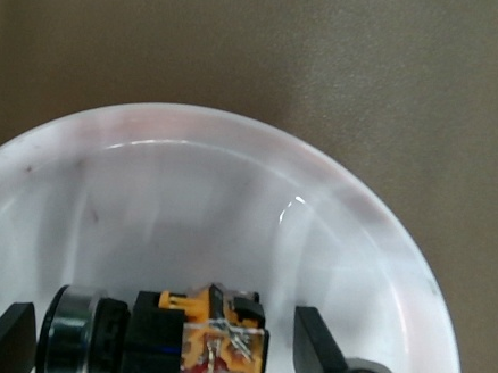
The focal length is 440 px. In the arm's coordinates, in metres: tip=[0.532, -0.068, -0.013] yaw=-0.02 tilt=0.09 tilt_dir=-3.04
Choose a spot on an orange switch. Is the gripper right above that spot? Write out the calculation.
Orange switch: at (173, 355)
Going straight down, the gripper lands at: (169, 316)
Error right in the picture ≈ 0.007 m
Error up in the picture ≈ 0.007 m (as if seen from straight overhead; perspective puts the point's pixel below the landing spot)
Picture right, in the arm's axes = (cos(yaw), sin(yaw)) = (cos(-0.02), sin(-0.02)) = (1.000, -0.020)
Picture up, in the arm's axes = (-sin(yaw), cos(yaw)) = (0.020, 1.000)
Move = error right × picture right + error up × picture up = 0.007 × (1.000, -0.020) + 0.007 × (0.020, 1.000) = (0.007, 0.007) m
Target = tip + move = (0.532, -0.068) + (0.007, 0.007) = (0.539, -0.061) m
Distance to move = √(0.007² + 0.007²) = 0.010 m
Lined up (within 0.02 m)? 0.010 < 0.02, so yes
